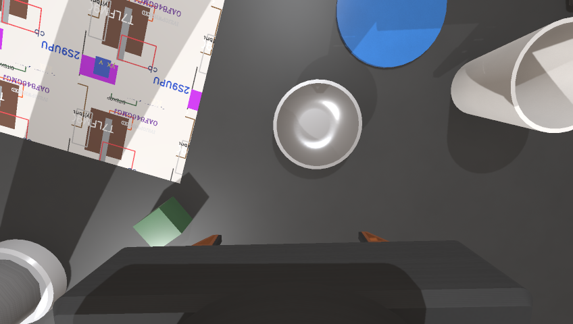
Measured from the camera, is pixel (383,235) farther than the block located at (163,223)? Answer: yes
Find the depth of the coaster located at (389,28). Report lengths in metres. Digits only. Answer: 0.232
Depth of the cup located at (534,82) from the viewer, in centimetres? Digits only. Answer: 22.0
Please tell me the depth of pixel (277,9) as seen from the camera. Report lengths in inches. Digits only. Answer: 9.1
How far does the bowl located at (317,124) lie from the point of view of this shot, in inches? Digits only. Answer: 9.8
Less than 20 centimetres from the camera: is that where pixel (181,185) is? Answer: no
